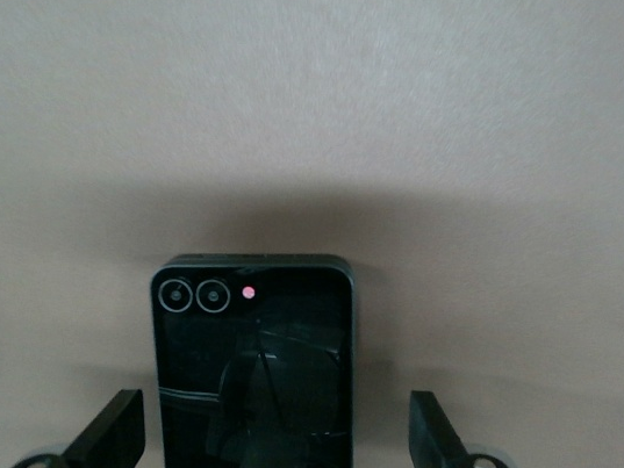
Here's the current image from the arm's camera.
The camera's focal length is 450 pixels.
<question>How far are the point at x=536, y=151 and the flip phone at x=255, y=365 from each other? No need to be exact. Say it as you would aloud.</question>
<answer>One hundred eighteen millimetres.</answer>
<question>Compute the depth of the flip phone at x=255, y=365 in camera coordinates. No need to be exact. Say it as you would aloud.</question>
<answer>One hundred fifty millimetres.</answer>
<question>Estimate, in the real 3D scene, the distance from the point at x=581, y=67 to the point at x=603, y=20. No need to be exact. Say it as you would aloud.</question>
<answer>Fifteen millimetres.</answer>
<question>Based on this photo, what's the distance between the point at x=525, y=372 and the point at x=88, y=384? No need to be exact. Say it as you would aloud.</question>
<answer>One hundred sixty-seven millimetres.</answer>
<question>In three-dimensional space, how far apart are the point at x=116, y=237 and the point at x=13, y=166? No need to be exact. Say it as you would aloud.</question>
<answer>Forty-four millimetres.</answer>
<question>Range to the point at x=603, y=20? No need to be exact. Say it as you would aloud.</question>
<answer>One hundred forty-one millimetres.</answer>
